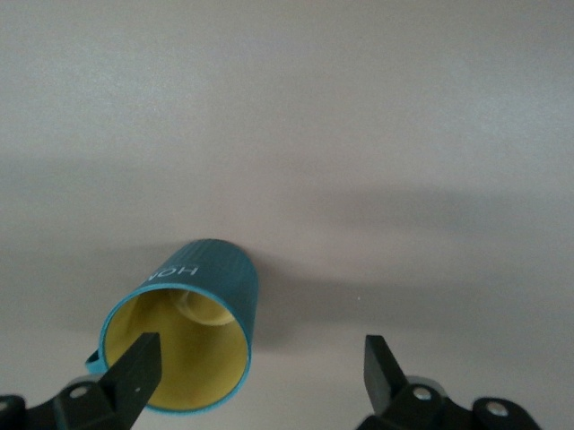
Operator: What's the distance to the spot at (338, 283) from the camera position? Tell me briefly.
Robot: Estimated at 280 mm.
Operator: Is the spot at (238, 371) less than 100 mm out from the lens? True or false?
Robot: false
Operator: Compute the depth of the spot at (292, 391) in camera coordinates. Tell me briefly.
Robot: That's 303 mm.
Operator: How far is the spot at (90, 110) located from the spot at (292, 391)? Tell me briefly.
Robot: It comes to 280 mm.
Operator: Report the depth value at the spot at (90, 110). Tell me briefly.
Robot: Close to 252 mm.
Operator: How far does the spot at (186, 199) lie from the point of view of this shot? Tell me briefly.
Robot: I'd estimate 266 mm.
